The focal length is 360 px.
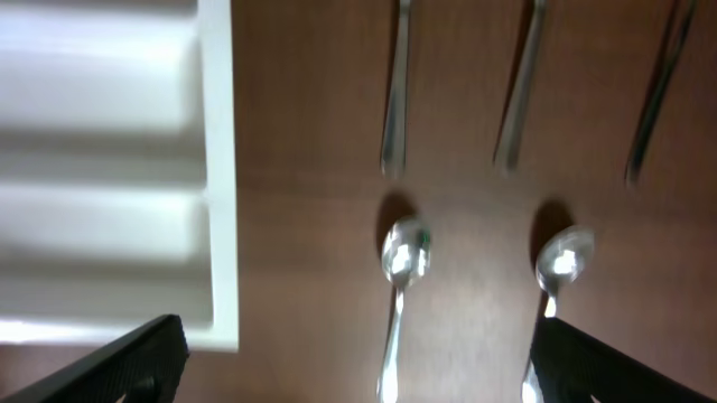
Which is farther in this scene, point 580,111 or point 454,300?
point 454,300

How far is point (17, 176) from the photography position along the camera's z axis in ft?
0.890

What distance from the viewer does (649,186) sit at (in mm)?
301

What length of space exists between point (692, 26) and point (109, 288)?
484mm

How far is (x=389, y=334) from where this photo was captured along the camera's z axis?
329 mm

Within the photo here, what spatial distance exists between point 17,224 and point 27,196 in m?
0.026

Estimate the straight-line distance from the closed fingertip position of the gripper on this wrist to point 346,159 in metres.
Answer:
0.200

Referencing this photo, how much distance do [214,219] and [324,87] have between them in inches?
4.80

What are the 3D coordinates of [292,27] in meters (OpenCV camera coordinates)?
(-0.044, -0.122, 0.255)

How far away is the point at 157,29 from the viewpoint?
245mm

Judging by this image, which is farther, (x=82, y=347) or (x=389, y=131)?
(x=82, y=347)

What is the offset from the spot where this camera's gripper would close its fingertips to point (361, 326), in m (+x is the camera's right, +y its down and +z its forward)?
(0.006, 0.078, 0.231)

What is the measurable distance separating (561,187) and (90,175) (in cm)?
35.5

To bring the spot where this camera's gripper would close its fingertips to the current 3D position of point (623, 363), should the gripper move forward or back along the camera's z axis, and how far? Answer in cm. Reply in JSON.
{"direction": "back", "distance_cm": 2.8}

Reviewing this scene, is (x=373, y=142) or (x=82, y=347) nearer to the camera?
(x=373, y=142)

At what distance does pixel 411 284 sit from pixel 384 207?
0.075 m

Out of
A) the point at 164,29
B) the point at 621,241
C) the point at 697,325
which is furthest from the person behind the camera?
the point at 697,325

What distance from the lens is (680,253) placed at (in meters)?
0.319

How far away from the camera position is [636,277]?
12.76 inches

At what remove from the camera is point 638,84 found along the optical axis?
10.91 inches

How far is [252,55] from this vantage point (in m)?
0.259

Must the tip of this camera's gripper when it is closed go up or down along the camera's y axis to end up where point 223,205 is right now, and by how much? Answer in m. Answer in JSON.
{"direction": "up", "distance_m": 0.031}

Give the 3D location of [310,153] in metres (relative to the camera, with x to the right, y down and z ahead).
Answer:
(-0.034, -0.036, 0.281)

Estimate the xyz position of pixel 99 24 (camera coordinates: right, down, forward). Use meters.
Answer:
(-0.174, -0.120, 0.245)

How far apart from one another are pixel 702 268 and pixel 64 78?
1.786ft

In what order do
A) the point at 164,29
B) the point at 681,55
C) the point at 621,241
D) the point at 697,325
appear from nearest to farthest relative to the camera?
the point at 164,29 → the point at 681,55 → the point at 621,241 → the point at 697,325

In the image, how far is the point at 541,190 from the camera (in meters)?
0.297
